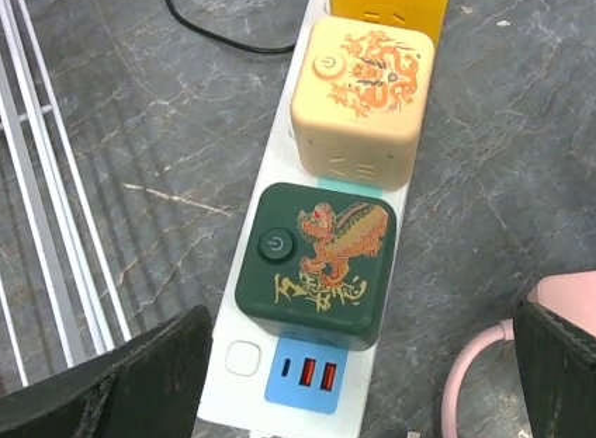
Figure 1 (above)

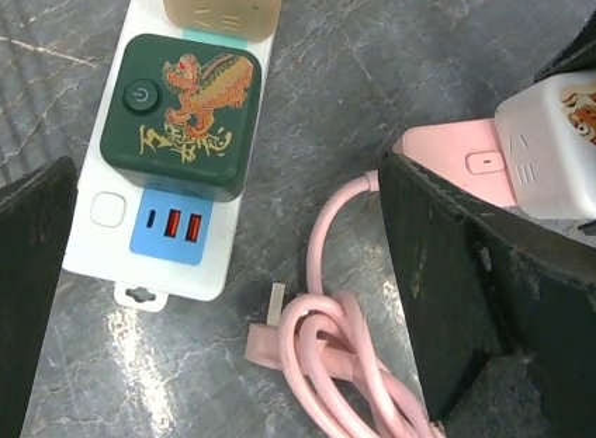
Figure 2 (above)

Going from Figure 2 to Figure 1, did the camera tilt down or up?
up
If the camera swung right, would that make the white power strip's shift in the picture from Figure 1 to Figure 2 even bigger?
yes
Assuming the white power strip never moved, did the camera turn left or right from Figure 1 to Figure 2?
right
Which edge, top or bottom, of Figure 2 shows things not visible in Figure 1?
bottom
